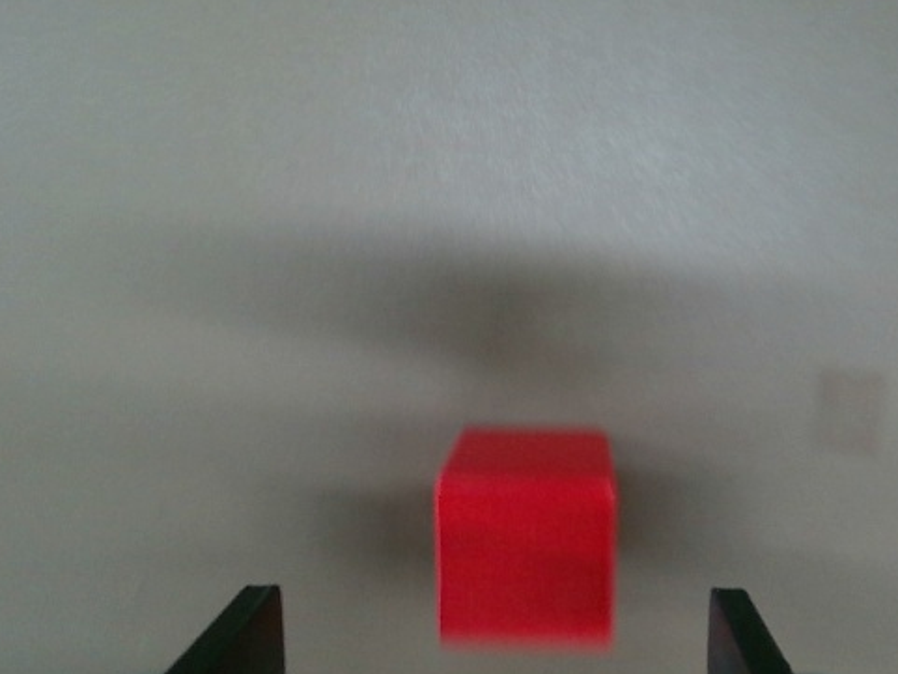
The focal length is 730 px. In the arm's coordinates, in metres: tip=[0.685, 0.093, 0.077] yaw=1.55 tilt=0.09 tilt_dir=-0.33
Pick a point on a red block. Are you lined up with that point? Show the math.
Red block: pixel (527, 534)
Going straight down, the gripper lands at: (505, 556)
Error right in the image: about 0.006 m
Error up in the image: about 0.006 m
Image right, in the arm's axes = (cos(yaw), sin(yaw)) = (cos(1.55), sin(1.55)) = (0.021, 1.000)
Image up, in the arm's axes = (-sin(yaw), cos(yaw)) = (-1.000, 0.021)
Move = error right * image right + error up * image up = 0.006 * (0.021, 1.000) + 0.006 * (-1.000, 0.021) = (-0.006, 0.006) m
New position = tip + move = (0.685, 0.093) + (-0.006, 0.006) = (0.679, 0.099) m
Length of the move = sqrt((-0.006)^2 + 0.006^2) = 0.008 m
Lined up (within 0.02 m)? 0.008 < 0.02, so yes
